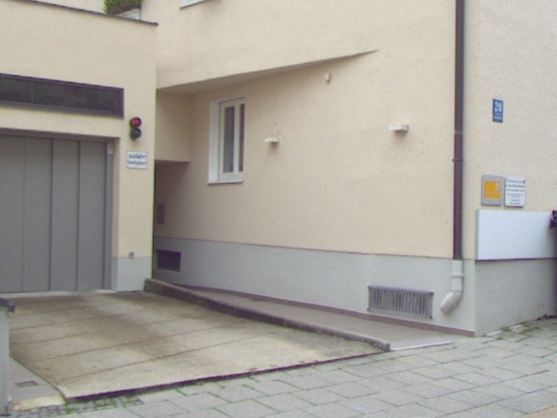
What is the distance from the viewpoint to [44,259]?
10.9 metres

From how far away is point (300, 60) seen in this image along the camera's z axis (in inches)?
418

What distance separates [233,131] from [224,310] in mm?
4364

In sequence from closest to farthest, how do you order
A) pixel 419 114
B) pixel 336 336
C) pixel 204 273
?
pixel 336 336 < pixel 419 114 < pixel 204 273

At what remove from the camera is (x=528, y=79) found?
29.9 ft

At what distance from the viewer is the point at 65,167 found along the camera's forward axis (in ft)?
36.3

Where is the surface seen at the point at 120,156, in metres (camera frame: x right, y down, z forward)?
(-2.30, -0.74, 11.22)

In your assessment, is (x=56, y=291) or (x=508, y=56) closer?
(x=508, y=56)

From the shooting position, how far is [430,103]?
905 cm

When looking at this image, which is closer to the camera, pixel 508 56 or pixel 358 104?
pixel 508 56

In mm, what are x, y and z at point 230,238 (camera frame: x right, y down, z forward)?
(-775, 472, 12485)

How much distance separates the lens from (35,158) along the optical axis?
1087 cm

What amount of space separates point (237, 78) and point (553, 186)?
5.19 m

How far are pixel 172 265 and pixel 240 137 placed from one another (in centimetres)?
301

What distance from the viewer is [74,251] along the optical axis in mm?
11130

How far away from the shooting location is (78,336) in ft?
24.5

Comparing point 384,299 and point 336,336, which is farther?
point 384,299

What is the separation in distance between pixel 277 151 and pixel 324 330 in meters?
3.88

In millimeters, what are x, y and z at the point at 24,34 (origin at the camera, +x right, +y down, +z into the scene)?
(-3401, -2249, 10385)

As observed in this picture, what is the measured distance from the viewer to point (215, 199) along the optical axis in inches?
507

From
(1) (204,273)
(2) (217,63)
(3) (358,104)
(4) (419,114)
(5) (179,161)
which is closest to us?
(4) (419,114)

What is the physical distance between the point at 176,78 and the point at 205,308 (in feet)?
15.0

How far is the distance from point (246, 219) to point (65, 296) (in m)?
3.14
